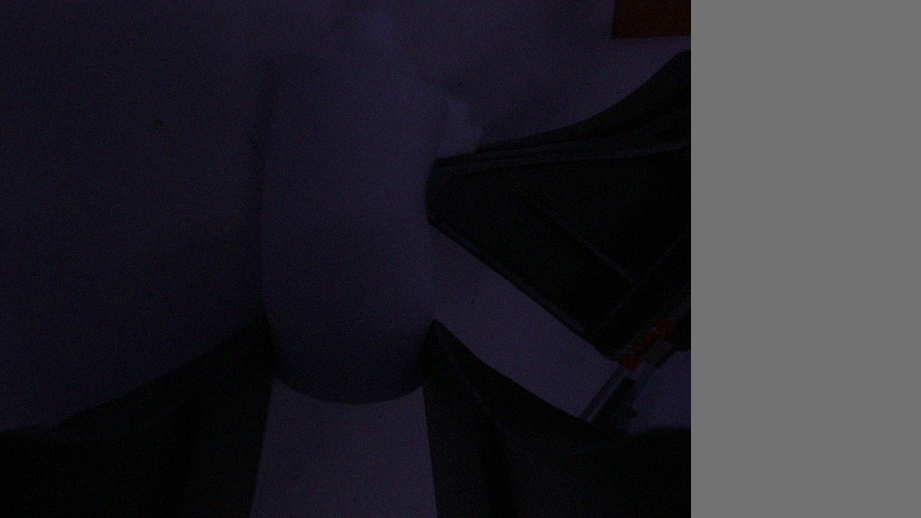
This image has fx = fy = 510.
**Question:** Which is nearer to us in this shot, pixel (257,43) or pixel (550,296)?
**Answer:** Pixel (257,43).

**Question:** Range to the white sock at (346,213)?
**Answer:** 127 mm.

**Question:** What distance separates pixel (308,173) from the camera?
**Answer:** 127 mm.

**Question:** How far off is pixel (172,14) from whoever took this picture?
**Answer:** 115 mm.

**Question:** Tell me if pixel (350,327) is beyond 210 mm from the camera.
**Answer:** No.

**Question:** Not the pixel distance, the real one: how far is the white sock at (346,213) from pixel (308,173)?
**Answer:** 14 mm.

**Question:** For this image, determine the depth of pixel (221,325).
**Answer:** 143 mm.

